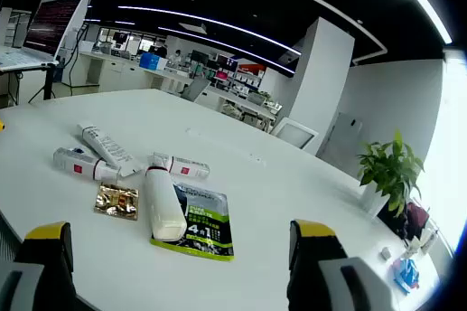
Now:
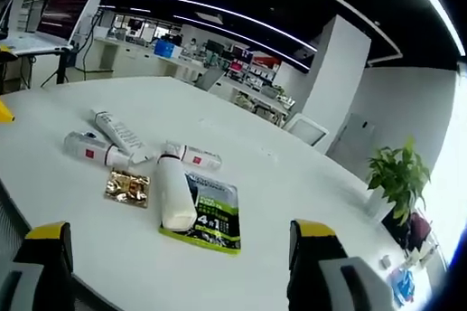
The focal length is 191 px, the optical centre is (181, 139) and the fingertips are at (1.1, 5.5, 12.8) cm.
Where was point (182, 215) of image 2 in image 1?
[172, 225]
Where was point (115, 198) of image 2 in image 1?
[105, 212]
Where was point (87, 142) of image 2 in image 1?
[75, 157]
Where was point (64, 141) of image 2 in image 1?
[53, 157]
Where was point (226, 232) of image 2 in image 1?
[218, 240]
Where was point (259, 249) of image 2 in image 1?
[253, 255]
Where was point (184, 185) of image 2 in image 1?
[173, 196]
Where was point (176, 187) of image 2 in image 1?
[165, 199]
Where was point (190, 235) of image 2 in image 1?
[181, 244]
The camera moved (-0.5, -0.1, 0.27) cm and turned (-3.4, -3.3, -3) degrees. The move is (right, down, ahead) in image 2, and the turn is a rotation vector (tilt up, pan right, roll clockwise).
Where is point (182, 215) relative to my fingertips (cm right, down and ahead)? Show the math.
Same point in image 1: (172, 225)
Lens distortion: small
Without the rotation = (172, 225) rotated by (3.4, 3.3, 3) degrees = (179, 211)
Disparity in y = 211 - 215 = -4 px, too small to triangulate
Estimated depth ≈ 21.7 cm
Right of the camera ≈ 0.2 cm
Down from the camera ≈ 9.1 cm
Offset = (right, down, depth) - fingertips = (0.2, 9.1, 21.7) - (1.1, 5.5, 12.8) = (-0.9, 3.6, 8.9) cm
Between the fingers? no
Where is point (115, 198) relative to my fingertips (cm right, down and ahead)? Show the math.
Same point in image 1: (105, 212)
Lens distortion: too large to triangulate
Estimated depth ≈ 24.6 cm
Right of the camera ≈ -9.2 cm
Down from the camera ≈ 8.1 cm
Offset = (right, down, depth) - fingertips = (-9.2, 8.1, 24.6) - (1.1, 5.5, 12.8) = (-10.3, 2.6, 11.8) cm
Between the fingers? no
